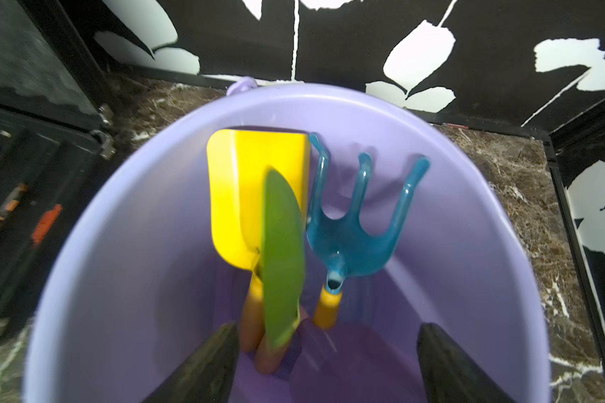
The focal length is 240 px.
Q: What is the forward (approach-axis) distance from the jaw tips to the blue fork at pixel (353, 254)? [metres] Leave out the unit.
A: 0.081
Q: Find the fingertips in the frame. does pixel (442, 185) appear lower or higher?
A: higher
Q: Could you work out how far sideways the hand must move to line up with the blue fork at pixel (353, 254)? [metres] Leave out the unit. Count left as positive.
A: -0.020
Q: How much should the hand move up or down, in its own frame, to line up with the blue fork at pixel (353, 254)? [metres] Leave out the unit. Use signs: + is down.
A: 0.029
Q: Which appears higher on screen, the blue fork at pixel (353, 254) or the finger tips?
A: the blue fork at pixel (353, 254)
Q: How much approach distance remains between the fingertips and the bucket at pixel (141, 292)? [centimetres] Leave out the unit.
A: 2.5
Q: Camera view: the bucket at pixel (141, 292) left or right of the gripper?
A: left
